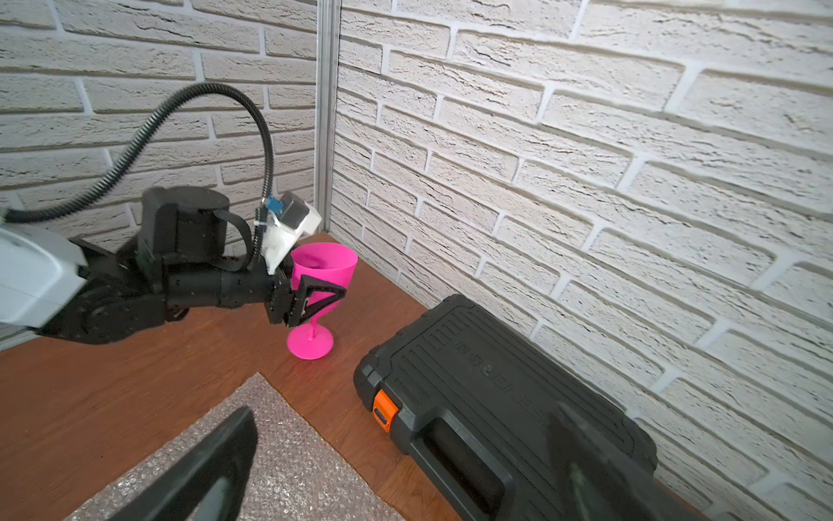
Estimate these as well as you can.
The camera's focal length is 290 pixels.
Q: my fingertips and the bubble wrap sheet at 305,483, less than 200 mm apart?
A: no
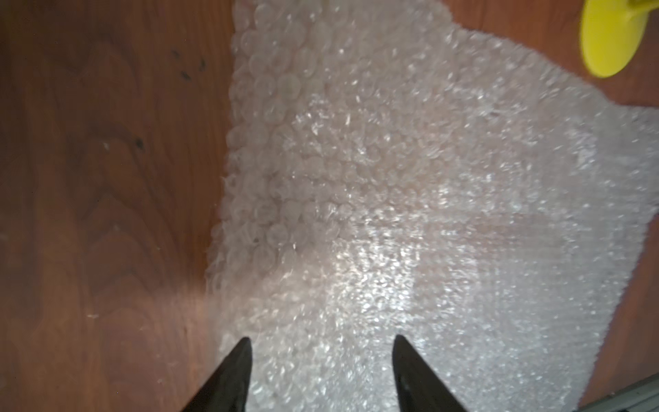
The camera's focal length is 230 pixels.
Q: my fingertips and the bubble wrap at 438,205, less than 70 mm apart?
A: no
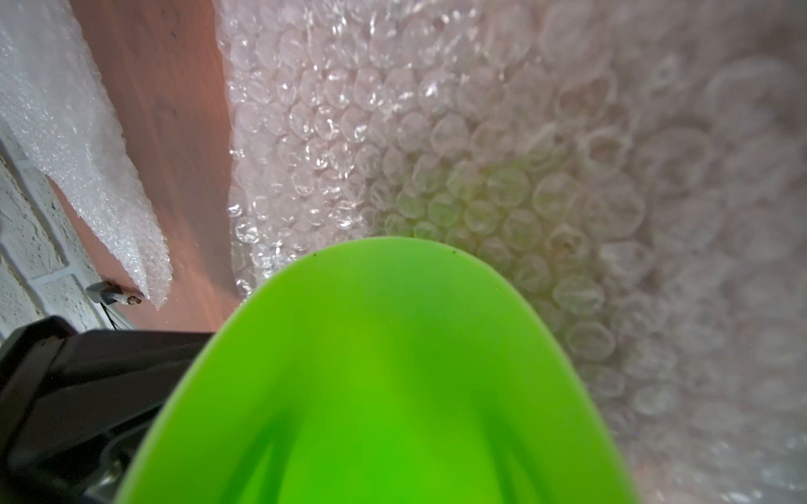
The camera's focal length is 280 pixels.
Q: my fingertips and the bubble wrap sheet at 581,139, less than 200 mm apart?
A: yes
